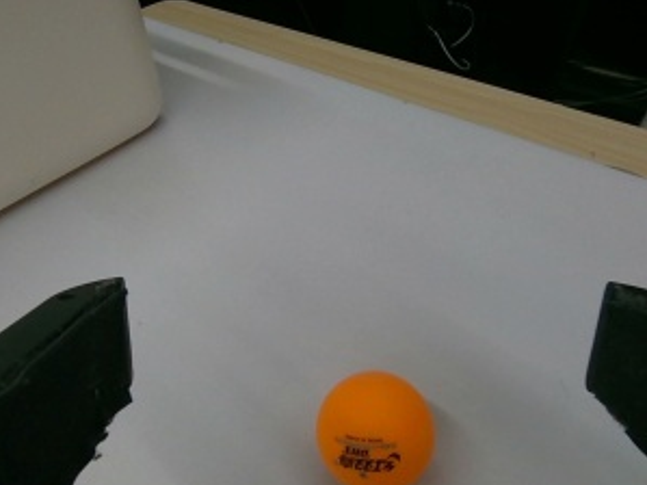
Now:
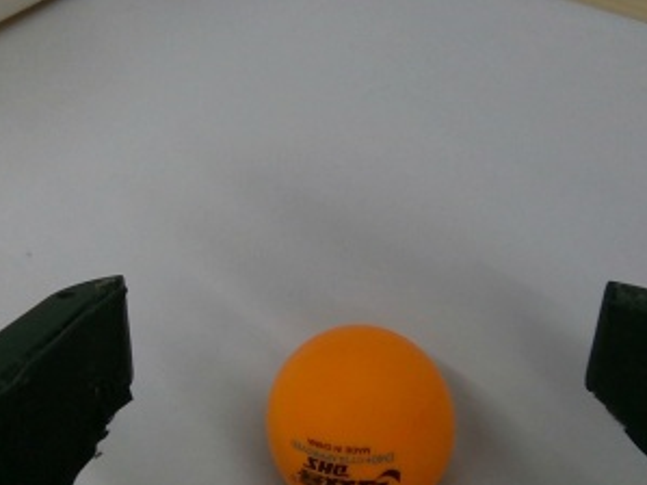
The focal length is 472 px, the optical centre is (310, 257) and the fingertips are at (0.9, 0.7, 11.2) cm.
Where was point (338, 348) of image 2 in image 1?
[362, 381]
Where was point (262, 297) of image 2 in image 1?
[305, 353]
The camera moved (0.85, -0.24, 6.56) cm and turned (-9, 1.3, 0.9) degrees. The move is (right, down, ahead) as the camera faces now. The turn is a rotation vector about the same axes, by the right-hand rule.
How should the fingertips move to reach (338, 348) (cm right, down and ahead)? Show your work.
In image 1: (362, 381)
Lens distortion: small
Without the rotation = (362, 381) rotated by (9, -1.3, -0.9) degrees = (351, 303)
Shift in y = 303 − 348 = -45 px
Pixels from centre = 303 − 257 = 46 px
Depth = (focal length × move down − pixels from centre × move ahead) / shift = (472 × (-0.24) − 46 × 6.56) / (-45) = (-113.28 − 301.76) / (-45) = -415.04 / (-45) = 9.2 cm
Right of the camera = (x − centre x) × depth / focal length = (338 − 310) × 9.2 / 472 = 0.5 cm
Down from the camera = (y − centre y) × depth / focal length = (348 − 257) × 9.2 / 472 = 1.8 cm
Offset = (right, down, depth) − fingertips = (0.5, 1.8, 9.2) − (0.9, 0.7, 11.2) = (-0.4, 1.1, -2.0) cm
If I closed now, would that point be between the fingertips? yes
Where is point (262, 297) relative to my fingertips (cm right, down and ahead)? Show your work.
In image 1: (305, 353)
Lens distortion: small
Without the rotation = (305, 353) rotated by (9, -1.3, -0.9) degrees = (295, 278)
Shift in x = 295 − 262 = 33 px
Pixels from centre = 295 − 310 = -15 px
Depth = (focal length × move right − pixels from centre × move ahead) / shift = (472 × 0.85 − (-15) × 6.56) / 33 = (401.2 − (-98.4)) / 33 = 499.6 / 33 = 15.1 cm
Right of the camera = (x − centre x) × depth / focal length = (262 − 310) × 15.1 / 472 = -1.5 cm
Down from the camera = (y − centre y) × depth / focal length = (297 − 257) × 15.1 / 472 = 1.3 cm
Offset = (right, down, depth) − fingertips = (-1.5, 1.3, 15.1) − (0.9, 0.7, 11.2) = (-2.4, 0.6, 3.9) cm
If I closed now, would that point be between the fingertips? no
